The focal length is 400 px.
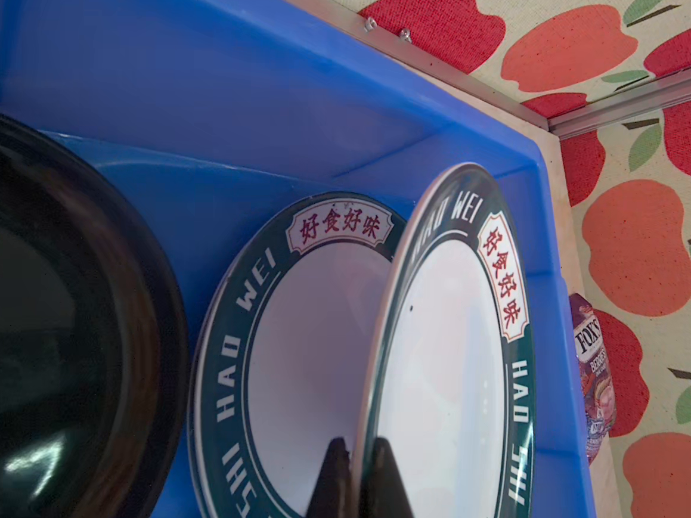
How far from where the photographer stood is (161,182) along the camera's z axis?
0.172 m

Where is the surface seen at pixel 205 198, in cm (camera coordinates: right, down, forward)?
(-6.4, -2.7, 18.6)

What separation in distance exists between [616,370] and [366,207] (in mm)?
592

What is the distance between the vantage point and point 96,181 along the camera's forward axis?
13.6 cm

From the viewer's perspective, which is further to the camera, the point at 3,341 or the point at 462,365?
the point at 462,365

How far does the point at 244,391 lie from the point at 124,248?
7.0 cm

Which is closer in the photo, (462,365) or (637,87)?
(462,365)

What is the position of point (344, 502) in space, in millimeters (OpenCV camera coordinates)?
(0, 41, 76)

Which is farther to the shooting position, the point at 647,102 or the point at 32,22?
the point at 647,102

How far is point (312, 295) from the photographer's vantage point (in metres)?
0.202

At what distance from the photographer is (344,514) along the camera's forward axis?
0.074 m

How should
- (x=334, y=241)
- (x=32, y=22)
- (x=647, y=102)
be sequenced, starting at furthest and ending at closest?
(x=647, y=102) > (x=334, y=241) > (x=32, y=22)

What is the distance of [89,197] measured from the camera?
0.437ft

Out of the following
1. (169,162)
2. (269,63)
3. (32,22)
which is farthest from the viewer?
(169,162)

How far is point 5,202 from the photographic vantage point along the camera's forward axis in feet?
0.395

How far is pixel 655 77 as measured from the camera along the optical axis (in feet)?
1.734

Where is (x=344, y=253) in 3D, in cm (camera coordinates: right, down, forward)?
(0.0, -0.4, 21.7)

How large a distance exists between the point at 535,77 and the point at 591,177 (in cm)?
22.5

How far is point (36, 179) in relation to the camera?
0.123 metres

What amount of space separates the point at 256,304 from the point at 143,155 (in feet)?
0.246

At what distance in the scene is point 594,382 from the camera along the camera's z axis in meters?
0.462

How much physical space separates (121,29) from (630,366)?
28.70 inches

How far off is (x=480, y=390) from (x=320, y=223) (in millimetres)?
108
